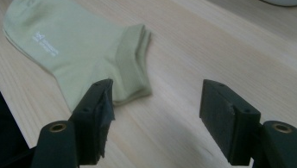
[INFO] nearer of the surface at (242,134) and the sock at (73,45): The surface at (242,134)
[INFO] the surface at (141,66) z distance from camera: 166 millimetres
[INFO] the surface at (33,58) distance from viewpoint: 184 millimetres
[INFO] depth to the surface at (257,63): 159 millimetres
[INFO] the surface at (296,97) depth from viewpoint: 144 millimetres
[INFO] depth reading for the surface at (2,45): 197 millimetres
[INFO] sensor-to-surface at (67,104) distance: 157 millimetres
[INFO] distance between the surface at (242,134) and the sock at (73,45): 171 millimetres
